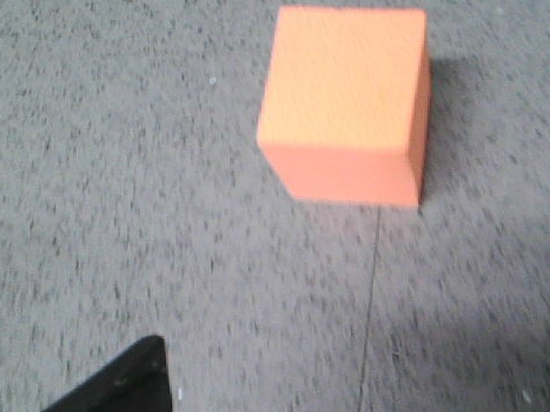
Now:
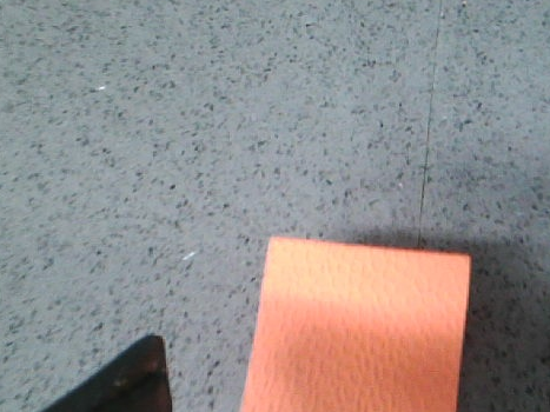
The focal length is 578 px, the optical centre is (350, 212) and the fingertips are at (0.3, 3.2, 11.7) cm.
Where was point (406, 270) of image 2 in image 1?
[380, 23]
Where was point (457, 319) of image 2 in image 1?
[416, 52]
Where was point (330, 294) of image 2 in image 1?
[324, 41]
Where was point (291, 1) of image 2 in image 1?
out of view
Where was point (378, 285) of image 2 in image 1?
[359, 33]
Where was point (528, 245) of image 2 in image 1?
[480, 61]
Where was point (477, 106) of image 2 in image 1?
out of view
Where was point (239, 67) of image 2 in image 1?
out of view
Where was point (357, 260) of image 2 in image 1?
[344, 18]
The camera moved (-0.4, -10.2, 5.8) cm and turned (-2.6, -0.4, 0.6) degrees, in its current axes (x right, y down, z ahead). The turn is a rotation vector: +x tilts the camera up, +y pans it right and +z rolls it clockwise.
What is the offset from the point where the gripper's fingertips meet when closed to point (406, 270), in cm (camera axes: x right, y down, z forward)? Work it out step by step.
Same point in image 1: (380, 23)
Lens distortion: small
With the camera's turn undone = (380, 23) rotated by (2.6, 0.4, -0.6) degrees = (382, -7)
Disparity in y = -7 - 270 = -277 px
Pixels from centre = -7 - 212 = -219 px
Depth = (focal length * move down - pixels from centre * move ahead) / disparity = (578 * (-10.2) - (-219) * 5.8) / (-277) = (-5895.6 - (-1270.2)) / (-277) = -4625.4 / (-277) = 16.7 cm
Right of the camera = (x - centre x) * depth / focal length = (406 - 350) * 16.7 / 578 = 1.6 cm
Down from the camera = (y - centre y) * depth / focal length = (270 - 212) * 16.7 / 578 = 1.7 cm
From the fingertips = (right, down, depth) - fingertips = (1.6, 1.7, 16.7) - (0.3, 3.2, 11.7) = (1.3, -1.5, 5.0) cm
Between the fingers? no
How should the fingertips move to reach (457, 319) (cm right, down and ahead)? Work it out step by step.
Same point in image 1: (416, 52)
Lens distortion: small
With the camera's turn undone = (416, 52) rotated by (2.6, 0.4, -0.6) degrees = (419, 23)
Disparity in y = 23 - 319 = -296 px
Pixels from centre = 23 - 212 = -189 px
Depth = (focal length * move down - pixels from centre * move ahead) / disparity = (578 * (-10.2) - (-189) * 5.8) / (-296) = (-5895.6 - (-1096.2)) / (-296) = -4799.4 / (-296) = 16.2 cm
Right of the camera = (x - centre x) * depth / focal length = (457 - 350) * 16.2 / 578 = 3.0 cm
Down from the camera = (y - centre y) * depth / focal length = (319 - 212) * 16.2 / 578 = 3.0 cm
From the fingertips = (right, down, depth) - fingertips = (3.0, 3.0, 16.2) - (0.3, 3.2, 11.7) = (2.7, -0.2, 4.5) cm
Between the fingers? no
